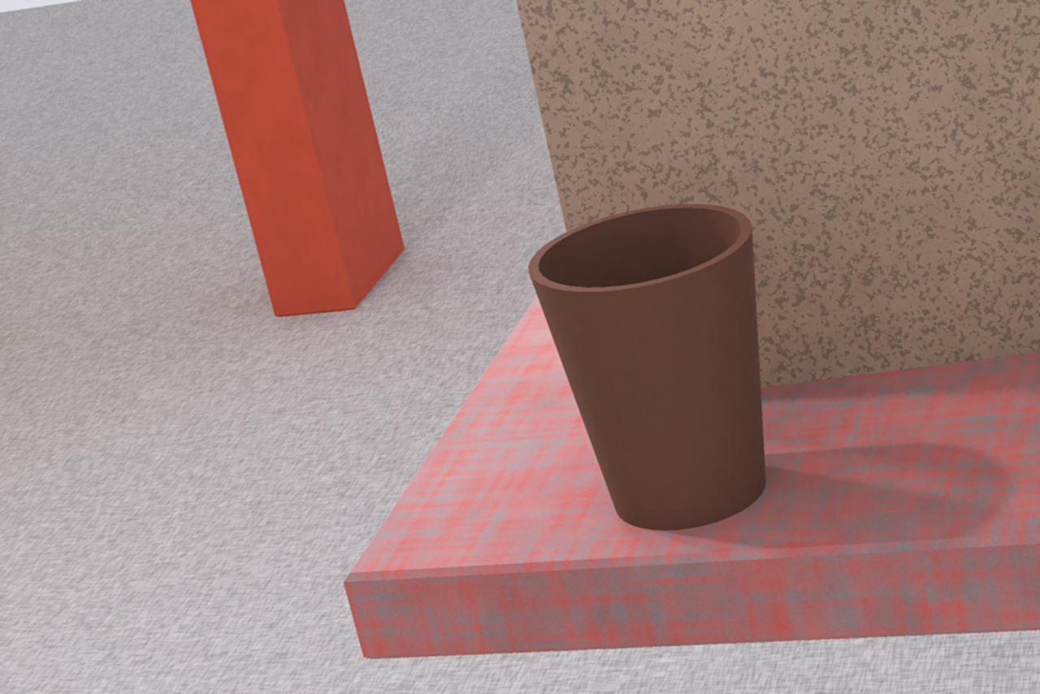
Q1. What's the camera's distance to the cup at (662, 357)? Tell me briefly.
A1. Looks like 67 centimeters.

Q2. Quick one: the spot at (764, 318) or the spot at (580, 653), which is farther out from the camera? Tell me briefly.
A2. The spot at (580, 653) sits farther back.

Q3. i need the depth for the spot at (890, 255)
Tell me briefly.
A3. I'd estimate 75 centimeters.

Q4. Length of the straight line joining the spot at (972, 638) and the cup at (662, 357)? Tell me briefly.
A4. Roughly 167 centimeters in a straight line.

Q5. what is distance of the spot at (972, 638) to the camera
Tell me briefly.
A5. I'd estimate 227 centimeters.

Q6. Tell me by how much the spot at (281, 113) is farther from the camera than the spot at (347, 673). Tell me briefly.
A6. The spot at (281, 113) sits 90 centimeters further back.

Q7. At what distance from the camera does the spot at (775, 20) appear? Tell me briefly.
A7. The depth is 73 centimeters.

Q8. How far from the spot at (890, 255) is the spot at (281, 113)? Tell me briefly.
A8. Roughly 267 centimeters.

